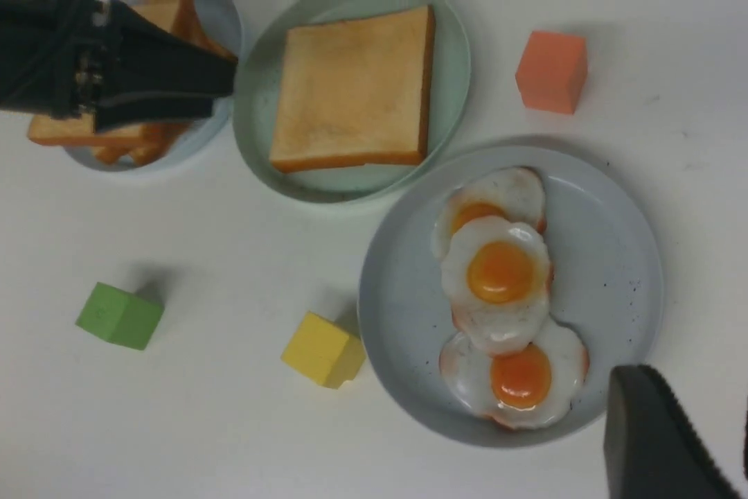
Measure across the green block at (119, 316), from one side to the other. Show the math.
True span ~ 3.5 cm
Opposite edges: (109, 341), (129, 293)
Span in pixels = sqrt((129 - 109)**2 + (341 - 293)**2) = 52 px
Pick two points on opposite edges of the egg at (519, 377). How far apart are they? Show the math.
True span ~ 8.5 cm
Opposite edges: (448, 388), (589, 367)
Span in pixels = sqrt((589 - 448)**2 + (388 - 367)**2) = 143 px
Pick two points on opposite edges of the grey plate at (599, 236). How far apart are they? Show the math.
True span ~ 18.8 cm
Opposite edges: (412, 416), (604, 175)
Span in pixels = sqrt((604 - 412)**2 + (416 - 175)**2) = 308 px
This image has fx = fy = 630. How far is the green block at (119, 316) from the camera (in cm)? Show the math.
Distance from the camera = focal length * true span / span in pixels = 630 * 3.5 / 52 = 42.4 cm
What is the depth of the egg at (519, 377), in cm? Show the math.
Distance from the camera = focal length * true span / span in pixels = 630 * 8.5 / 143 = 37.4 cm
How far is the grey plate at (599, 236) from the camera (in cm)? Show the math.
Distance from the camera = focal length * true span / span in pixels = 630 * 18.8 / 308 = 38.5 cm
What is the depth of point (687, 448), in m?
0.08
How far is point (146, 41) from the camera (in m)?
0.35
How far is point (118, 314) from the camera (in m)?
0.44
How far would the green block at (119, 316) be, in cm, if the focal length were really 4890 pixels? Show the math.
Distance from the camera = focal length * true span / span in pixels = 4890 * 3.5 / 52 = 329.1 cm
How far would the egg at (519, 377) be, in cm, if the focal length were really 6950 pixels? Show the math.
Distance from the camera = focal length * true span / span in pixels = 6950 * 8.5 / 143 = 413.1 cm
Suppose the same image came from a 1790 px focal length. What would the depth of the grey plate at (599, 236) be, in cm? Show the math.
Distance from the camera = focal length * true span / span in pixels = 1790 * 18.8 / 308 = 109.3 cm
